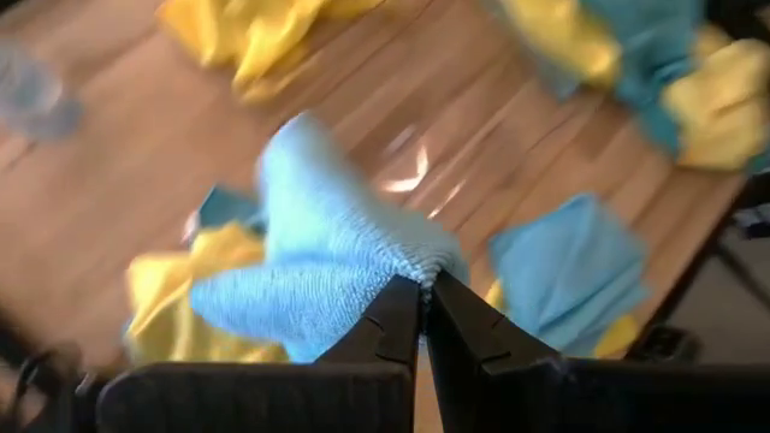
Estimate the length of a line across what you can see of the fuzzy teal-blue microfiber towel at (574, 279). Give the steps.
Real size ≈ 13.4 cm
Opposite edges: (518, 226), (616, 318)
Size in the image = √((616 − 518)² + (318 − 226)²) = 134 px
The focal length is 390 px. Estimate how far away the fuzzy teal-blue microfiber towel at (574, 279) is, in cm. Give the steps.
Depth = focal length × real size ÷ size in the image = 390 × 13.4 ÷ 134 = 39.0 cm
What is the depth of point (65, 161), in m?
0.360
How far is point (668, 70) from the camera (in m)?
0.486
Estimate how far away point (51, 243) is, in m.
0.350
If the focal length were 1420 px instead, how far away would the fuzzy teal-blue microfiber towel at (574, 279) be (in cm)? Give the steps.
Depth = focal length × real size ÷ size in the image = 1420 × 13.4 ÷ 134 = 142.0 cm
